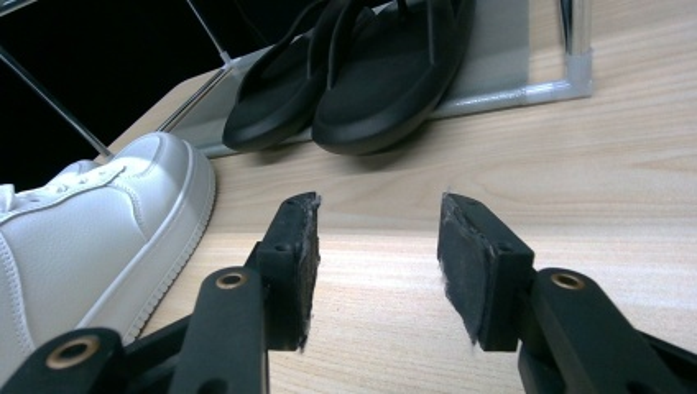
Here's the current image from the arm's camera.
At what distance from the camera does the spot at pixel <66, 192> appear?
I'd say 0.215 metres.
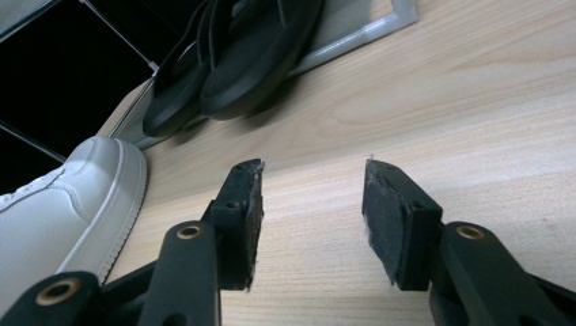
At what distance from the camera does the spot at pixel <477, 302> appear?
I'd say 0.049 metres.
